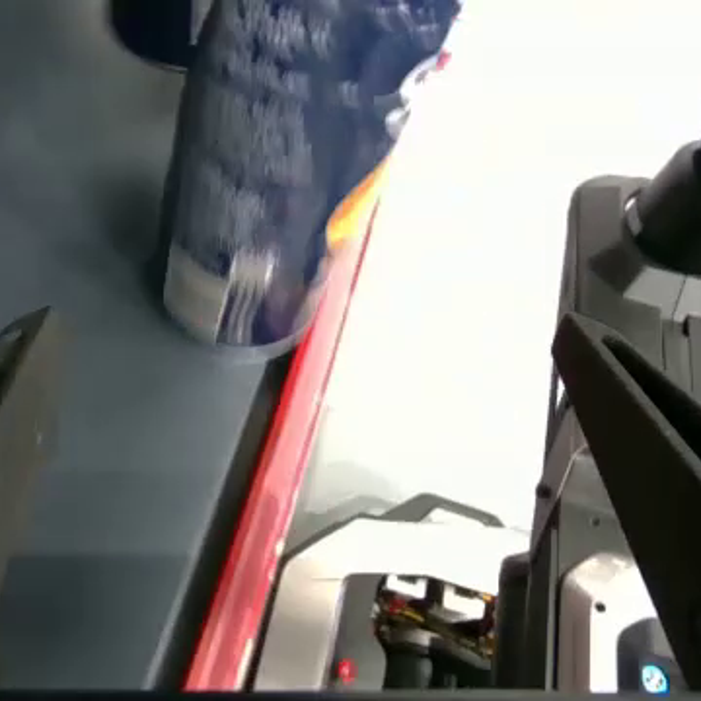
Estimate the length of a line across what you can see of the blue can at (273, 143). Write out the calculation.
Physical size ≈ 4.8 cm
Opposite edges: (184, 101), (354, 182)
Size in the image = √((354 − 184)² + (182 − 101)²) = 188 px
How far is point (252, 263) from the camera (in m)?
0.184
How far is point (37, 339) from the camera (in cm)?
10.8
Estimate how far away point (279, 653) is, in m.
0.908
